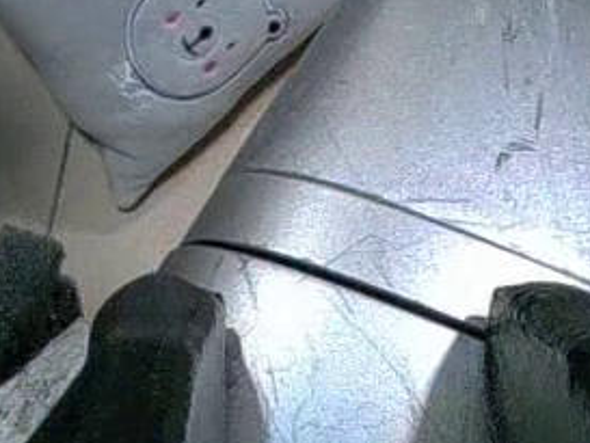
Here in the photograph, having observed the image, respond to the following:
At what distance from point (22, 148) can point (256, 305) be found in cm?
45.5

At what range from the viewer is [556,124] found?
0.431ft

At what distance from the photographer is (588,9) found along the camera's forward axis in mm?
146

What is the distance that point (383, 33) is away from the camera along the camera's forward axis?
13.8 centimetres

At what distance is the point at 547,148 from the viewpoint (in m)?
0.129

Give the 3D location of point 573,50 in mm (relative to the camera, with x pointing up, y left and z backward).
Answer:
(27, -44, -140)

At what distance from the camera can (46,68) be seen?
499mm

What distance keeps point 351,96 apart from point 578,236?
3.8 cm

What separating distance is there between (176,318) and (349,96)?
5.8cm

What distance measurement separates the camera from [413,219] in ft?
0.390

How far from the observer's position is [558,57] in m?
0.139

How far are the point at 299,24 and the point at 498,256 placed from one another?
422mm

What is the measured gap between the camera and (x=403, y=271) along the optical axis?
114 mm

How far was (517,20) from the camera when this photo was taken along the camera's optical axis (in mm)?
142

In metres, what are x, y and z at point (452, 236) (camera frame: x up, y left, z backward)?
(-0.002, -0.021, -0.118)

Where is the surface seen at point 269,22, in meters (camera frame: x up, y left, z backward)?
(0.115, 0.015, -0.513)

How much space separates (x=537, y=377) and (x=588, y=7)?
3.26 inches

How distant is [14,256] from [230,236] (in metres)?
0.029
